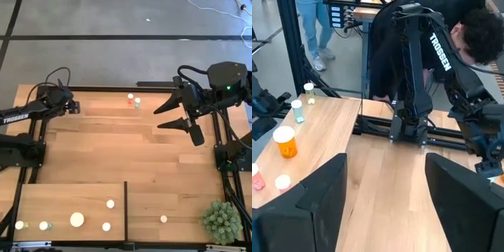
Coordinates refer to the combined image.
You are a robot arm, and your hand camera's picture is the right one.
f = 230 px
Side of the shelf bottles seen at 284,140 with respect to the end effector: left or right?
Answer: left
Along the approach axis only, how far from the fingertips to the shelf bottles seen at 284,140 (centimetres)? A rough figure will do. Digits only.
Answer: 35
